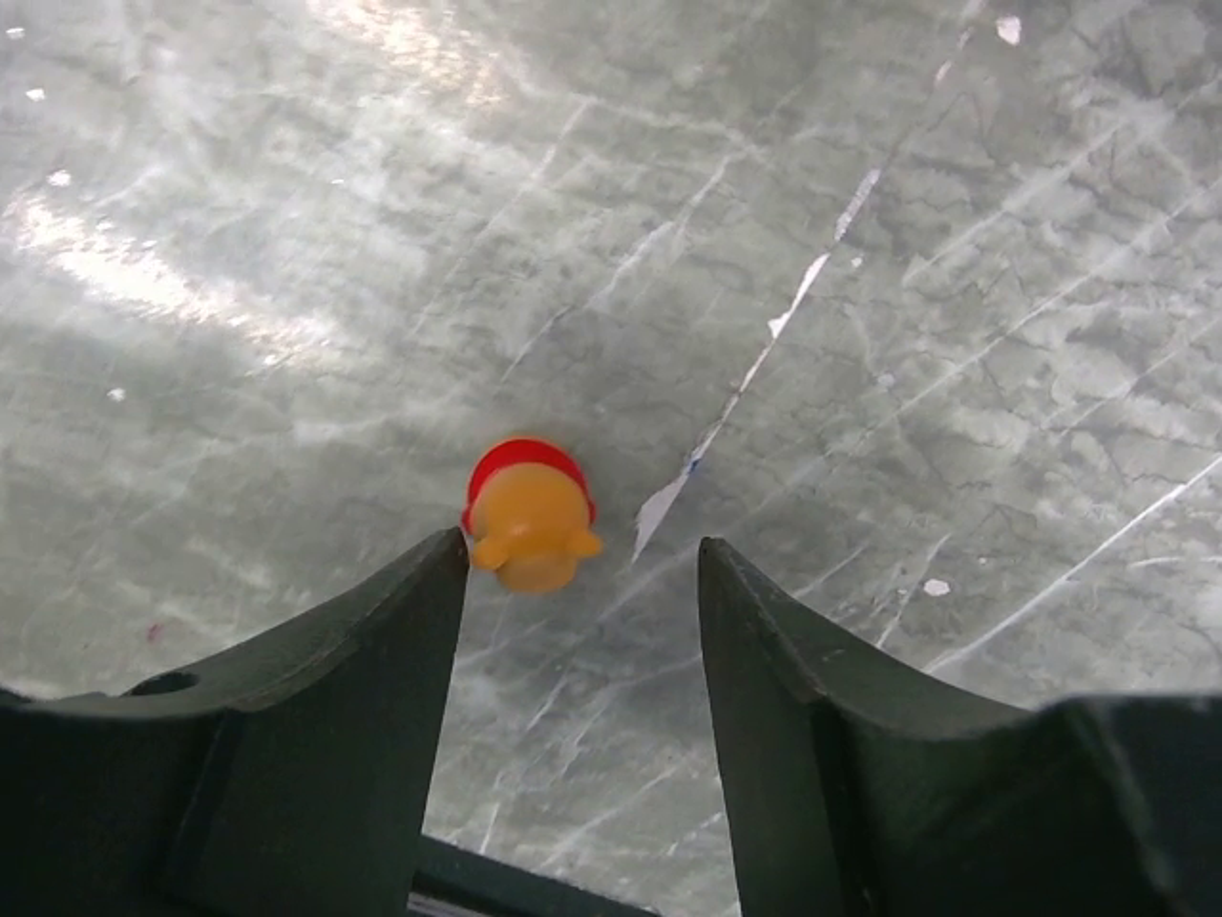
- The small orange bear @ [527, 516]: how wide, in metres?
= 0.025
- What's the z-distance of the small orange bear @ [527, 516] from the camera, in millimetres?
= 141
